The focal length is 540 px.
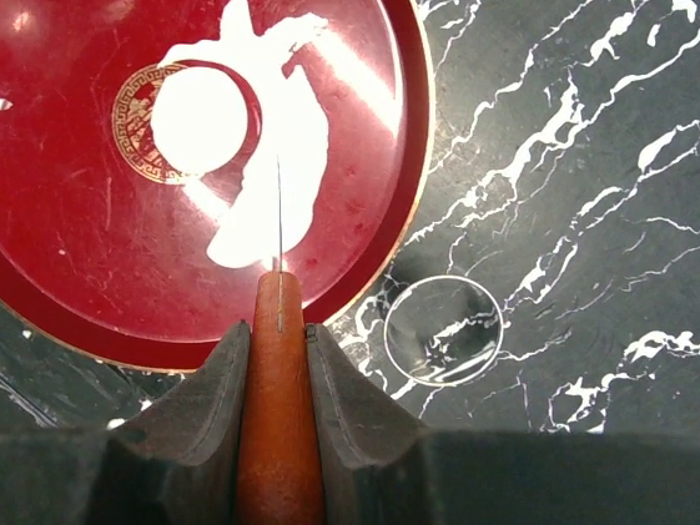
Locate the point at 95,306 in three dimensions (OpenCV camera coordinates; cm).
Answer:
(-16.7, 2.9, 33.9)

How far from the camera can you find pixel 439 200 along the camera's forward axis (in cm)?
34.0

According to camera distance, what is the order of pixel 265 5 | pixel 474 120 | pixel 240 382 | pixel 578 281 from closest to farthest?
pixel 240 382 → pixel 265 5 → pixel 474 120 → pixel 578 281

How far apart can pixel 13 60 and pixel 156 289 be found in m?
0.161

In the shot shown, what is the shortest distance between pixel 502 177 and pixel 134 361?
0.850ft

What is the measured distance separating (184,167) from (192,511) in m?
0.293

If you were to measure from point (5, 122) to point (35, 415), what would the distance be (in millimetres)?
202

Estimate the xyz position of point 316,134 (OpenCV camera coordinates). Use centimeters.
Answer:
(-2.1, -7.6, 32.0)

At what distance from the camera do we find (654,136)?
1.113 feet

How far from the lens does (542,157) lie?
337 mm

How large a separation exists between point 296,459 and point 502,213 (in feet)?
0.918

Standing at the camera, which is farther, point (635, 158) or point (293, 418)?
point (635, 158)

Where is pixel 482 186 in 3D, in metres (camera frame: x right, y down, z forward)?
(0.079, -0.046, 0.339)

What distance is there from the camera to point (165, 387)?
14.26 inches

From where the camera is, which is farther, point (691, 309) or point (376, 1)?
point (691, 309)

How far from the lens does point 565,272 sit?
0.357 metres

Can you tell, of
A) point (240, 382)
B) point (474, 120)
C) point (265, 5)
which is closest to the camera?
point (240, 382)

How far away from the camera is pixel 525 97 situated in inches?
12.91

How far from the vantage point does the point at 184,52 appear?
0.302m

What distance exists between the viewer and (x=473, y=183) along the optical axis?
0.339 m

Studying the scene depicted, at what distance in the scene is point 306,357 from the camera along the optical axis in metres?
0.122

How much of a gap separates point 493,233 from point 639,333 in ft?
0.393
